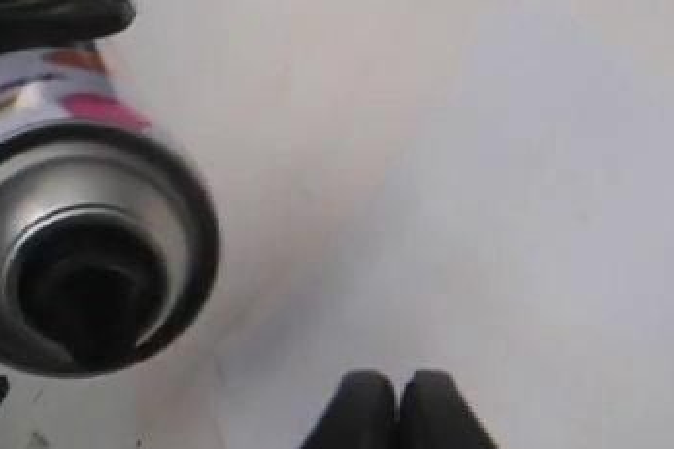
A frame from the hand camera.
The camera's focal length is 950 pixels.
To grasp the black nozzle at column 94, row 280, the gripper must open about 3.0 cm.
